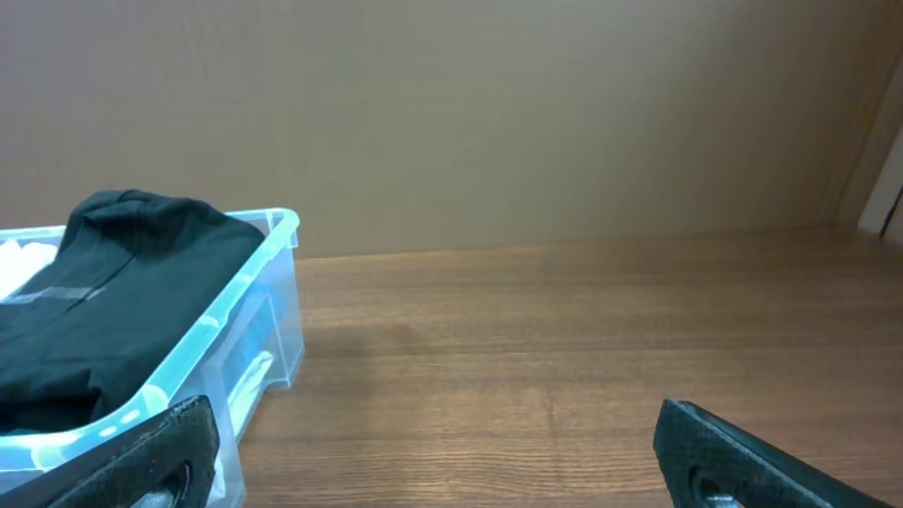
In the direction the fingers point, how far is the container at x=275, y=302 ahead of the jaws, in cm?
25.2 cm

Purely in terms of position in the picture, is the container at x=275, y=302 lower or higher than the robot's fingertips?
Higher

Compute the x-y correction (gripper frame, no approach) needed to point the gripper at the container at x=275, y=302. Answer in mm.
Left: 143 mm, down: 123 mm

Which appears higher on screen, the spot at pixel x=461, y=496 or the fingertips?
The fingertips

